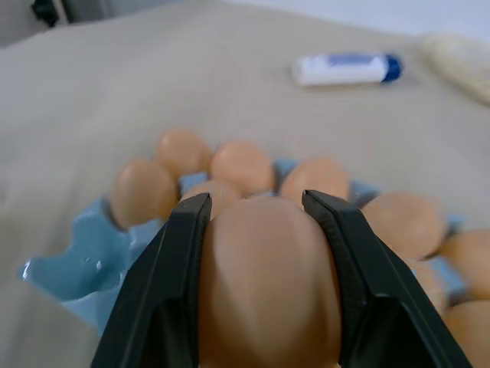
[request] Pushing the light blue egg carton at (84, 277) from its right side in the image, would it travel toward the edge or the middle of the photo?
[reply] The edge.
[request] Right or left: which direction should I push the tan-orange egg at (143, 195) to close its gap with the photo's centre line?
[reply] Right.
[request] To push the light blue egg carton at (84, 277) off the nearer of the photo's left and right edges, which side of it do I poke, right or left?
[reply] Right.
